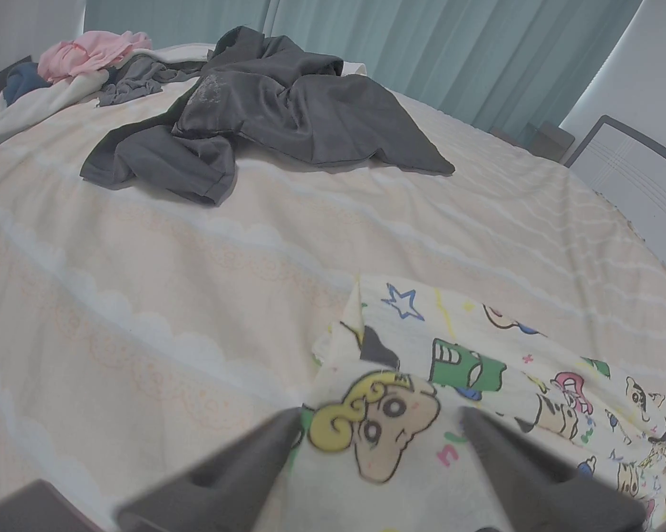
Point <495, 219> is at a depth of 278 mm.
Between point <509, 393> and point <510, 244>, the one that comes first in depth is point <509, 393>.
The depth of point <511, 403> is 87 mm.
